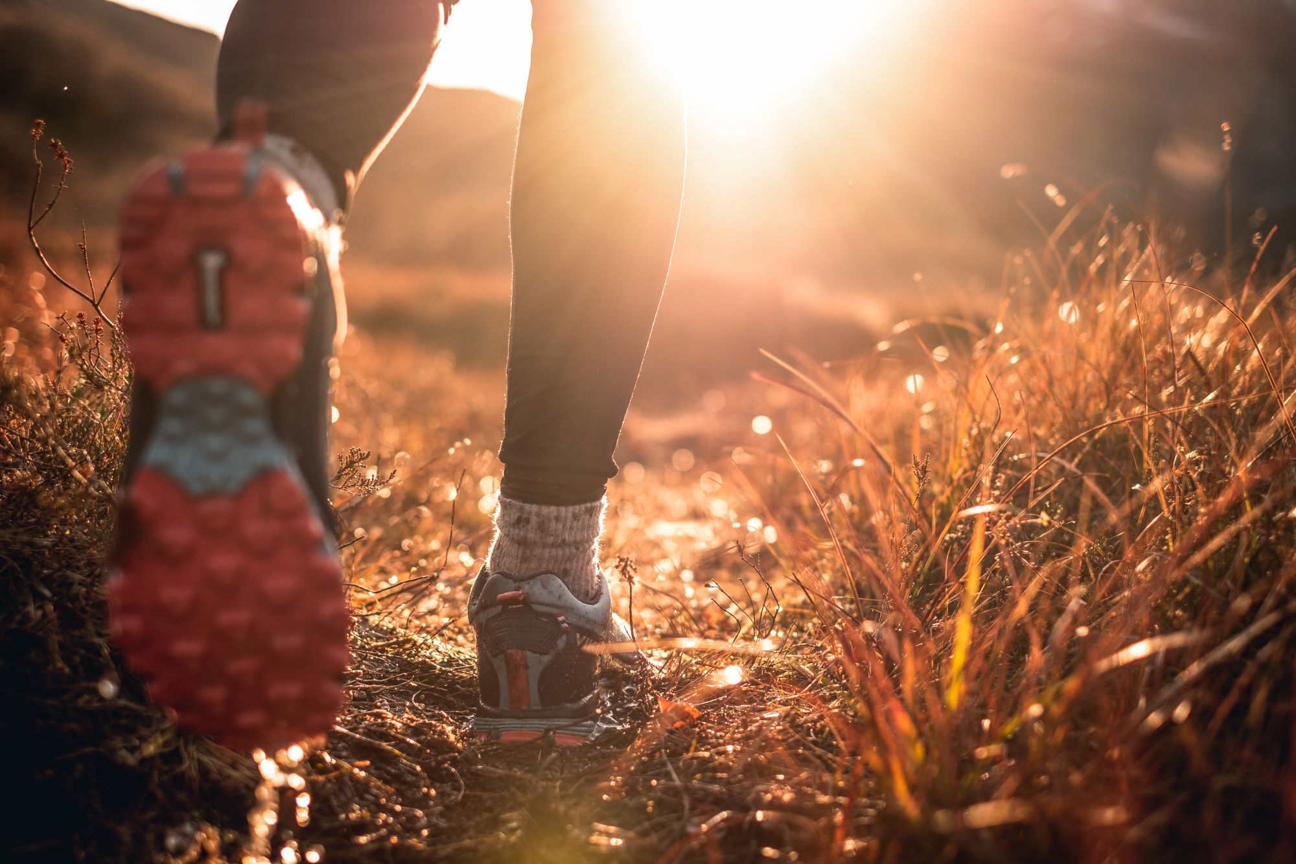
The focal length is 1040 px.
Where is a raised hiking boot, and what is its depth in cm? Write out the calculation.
Position in the image: (232, 448)
Opposite edges: (237, 743), (242, 111)
Span in the image = √((242 − 237)² + (743 − 111)²) = 632 px
True span ≈ 29.9 cm
Distance from the camera = focal length × true span / span in the image = 1040 × 29.9 / 632 = 49.2 cm
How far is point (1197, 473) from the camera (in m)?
0.68
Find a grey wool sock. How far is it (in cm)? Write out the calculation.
Position in the image: (549, 542)
Opposite edges: (495, 531), (597, 554)
Span in the image = √((597 − 495)² + (554 − 531)²) = 105 px
True span ≈ 6.9 cm
Distance from the camera = focal length × true span / span in the image = 1040 × 6.9 / 105 = 68.3 cm
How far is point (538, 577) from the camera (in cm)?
67.9
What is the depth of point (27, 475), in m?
0.69
